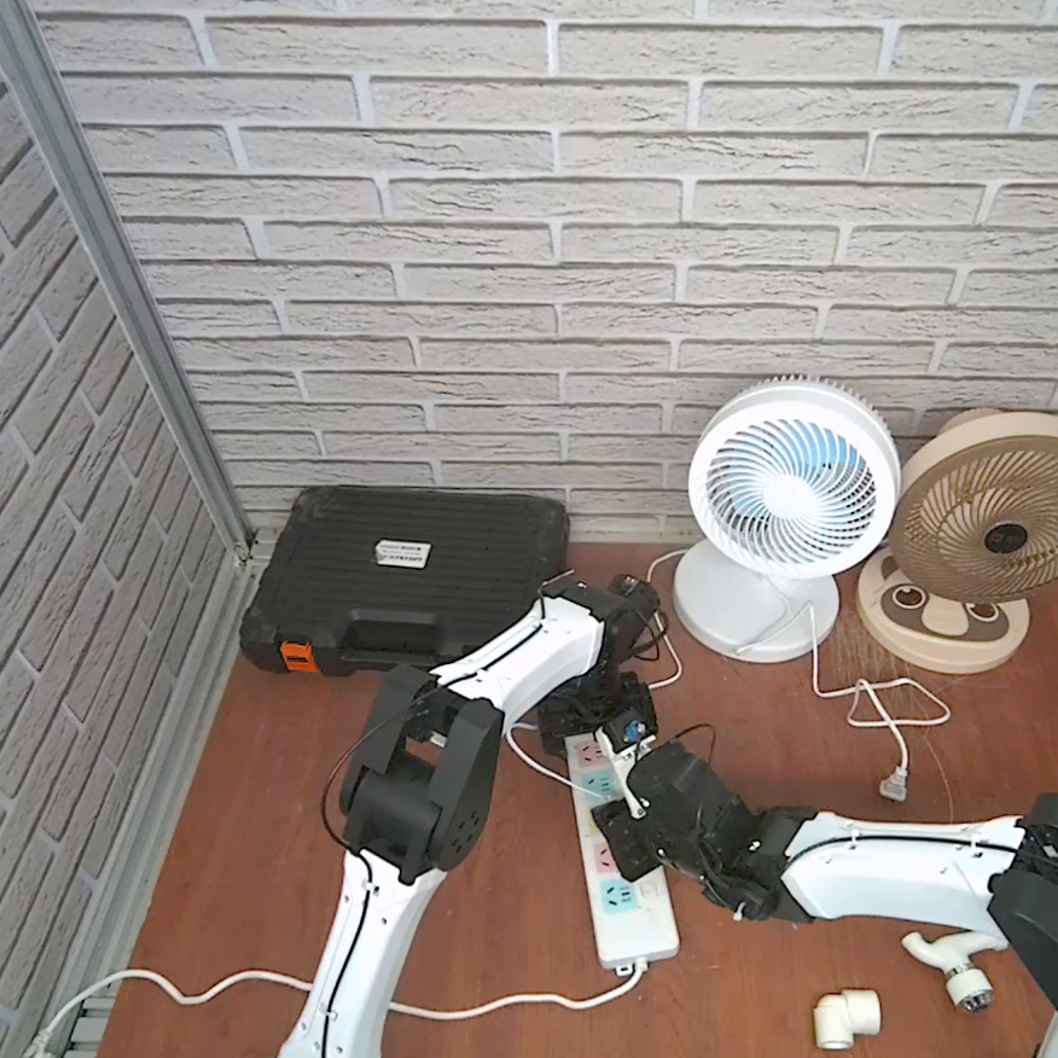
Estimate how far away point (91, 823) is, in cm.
93.0
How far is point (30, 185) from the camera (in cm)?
82.2
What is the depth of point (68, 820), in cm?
88.8
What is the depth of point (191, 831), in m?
0.967
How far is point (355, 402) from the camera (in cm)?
109.9
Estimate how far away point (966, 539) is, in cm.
94.6
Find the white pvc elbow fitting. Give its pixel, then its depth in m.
(841, 1017), 0.808 m
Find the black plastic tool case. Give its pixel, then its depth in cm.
(355, 581), 109.9 cm
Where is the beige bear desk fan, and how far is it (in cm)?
(999, 511), 91.8 cm
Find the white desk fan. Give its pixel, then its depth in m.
(795, 481), 0.904 m
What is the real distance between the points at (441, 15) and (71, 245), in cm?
44.1
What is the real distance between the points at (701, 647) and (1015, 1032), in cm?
52.7
